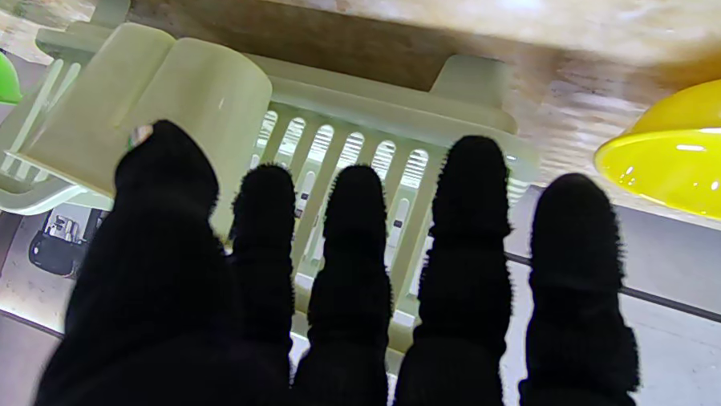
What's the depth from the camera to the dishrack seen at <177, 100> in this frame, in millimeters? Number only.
231
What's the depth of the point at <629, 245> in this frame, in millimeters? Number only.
497
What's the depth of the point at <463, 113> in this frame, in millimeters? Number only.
259
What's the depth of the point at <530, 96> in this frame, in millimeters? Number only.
295
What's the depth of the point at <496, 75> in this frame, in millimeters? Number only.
265
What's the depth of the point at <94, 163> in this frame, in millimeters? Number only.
227
